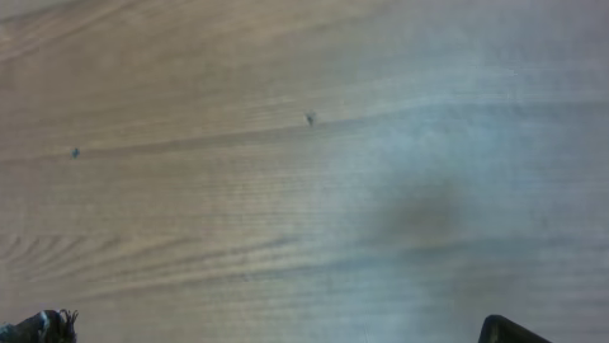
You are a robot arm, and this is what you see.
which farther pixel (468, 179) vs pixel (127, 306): pixel (127, 306)
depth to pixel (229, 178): 37.2 centimeters
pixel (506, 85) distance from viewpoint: 30.9 centimeters
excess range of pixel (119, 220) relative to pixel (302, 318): 6.1 centimeters
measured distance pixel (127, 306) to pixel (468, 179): 33.8 centimeters
